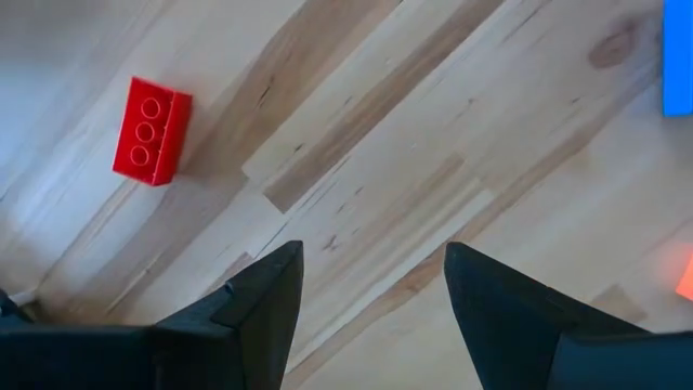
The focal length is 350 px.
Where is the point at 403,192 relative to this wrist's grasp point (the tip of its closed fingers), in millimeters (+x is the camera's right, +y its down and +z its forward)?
(27, -23, 127)

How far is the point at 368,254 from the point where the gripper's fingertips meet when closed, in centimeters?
13.8

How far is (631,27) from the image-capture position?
20.5cm

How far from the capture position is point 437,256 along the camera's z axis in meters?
0.24

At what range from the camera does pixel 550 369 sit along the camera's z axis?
0.207 feet

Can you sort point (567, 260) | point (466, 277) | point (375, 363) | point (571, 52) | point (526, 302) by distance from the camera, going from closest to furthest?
point (526, 302) → point (466, 277) → point (571, 52) → point (567, 260) → point (375, 363)

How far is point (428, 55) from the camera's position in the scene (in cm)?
22.1

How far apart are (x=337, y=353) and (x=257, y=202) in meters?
0.13

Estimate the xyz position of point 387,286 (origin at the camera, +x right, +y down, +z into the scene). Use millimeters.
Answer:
(27, 63, 249)

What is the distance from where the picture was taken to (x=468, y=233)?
23.6cm

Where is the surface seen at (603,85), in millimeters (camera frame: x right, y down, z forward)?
(156, -69, 212)

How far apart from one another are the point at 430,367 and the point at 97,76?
317 millimetres

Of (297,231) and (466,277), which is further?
(297,231)

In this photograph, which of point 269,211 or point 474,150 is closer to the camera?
point 474,150

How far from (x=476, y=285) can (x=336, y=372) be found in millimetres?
212

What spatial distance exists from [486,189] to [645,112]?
0.340ft

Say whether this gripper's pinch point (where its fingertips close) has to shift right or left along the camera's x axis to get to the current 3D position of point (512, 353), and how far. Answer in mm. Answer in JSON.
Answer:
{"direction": "right", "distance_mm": 25}

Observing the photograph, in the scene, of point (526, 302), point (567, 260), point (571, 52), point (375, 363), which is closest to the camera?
point (526, 302)

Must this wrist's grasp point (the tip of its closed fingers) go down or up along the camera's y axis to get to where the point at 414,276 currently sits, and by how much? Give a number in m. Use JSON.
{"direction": "down", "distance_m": 0.036}

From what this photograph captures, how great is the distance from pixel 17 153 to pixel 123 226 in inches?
3.83

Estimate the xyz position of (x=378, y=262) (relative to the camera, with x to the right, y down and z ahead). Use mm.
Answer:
(21, 45, 246)

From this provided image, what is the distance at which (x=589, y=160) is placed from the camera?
22.0 centimetres

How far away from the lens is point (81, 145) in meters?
0.26

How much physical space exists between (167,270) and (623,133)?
0.33 m

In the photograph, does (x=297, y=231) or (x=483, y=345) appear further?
(x=297, y=231)

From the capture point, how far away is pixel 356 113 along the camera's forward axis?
231 millimetres

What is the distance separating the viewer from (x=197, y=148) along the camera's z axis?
0.25m
